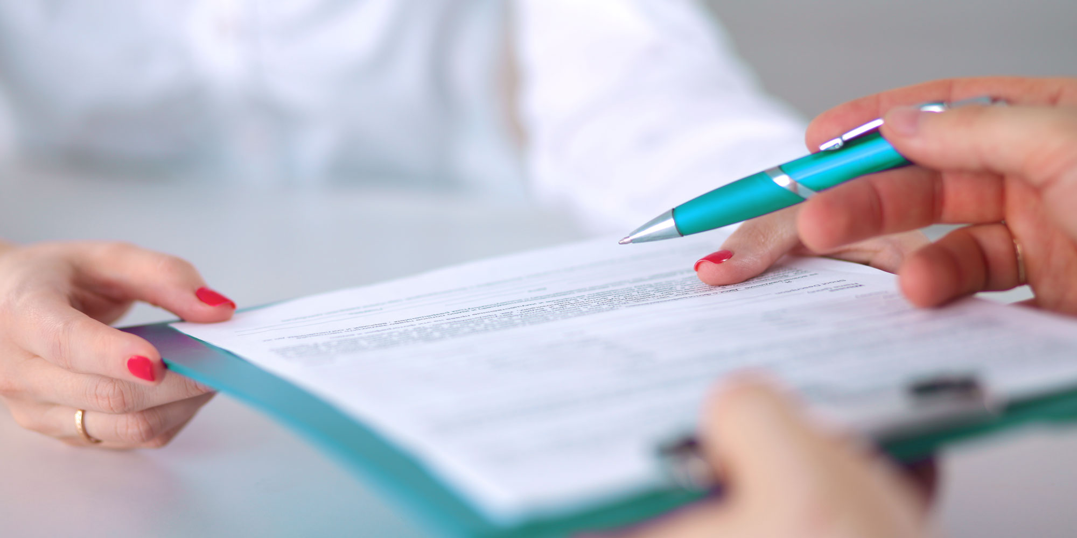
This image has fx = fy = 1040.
the teal ballpoint pen at (787,181) - width	14mm
max-extent winner the teal ballpoint pen at (787,181) vs the pen clip at (879,121)	The teal ballpoint pen
the teal ballpoint pen at (787,181) distance from lens	359mm
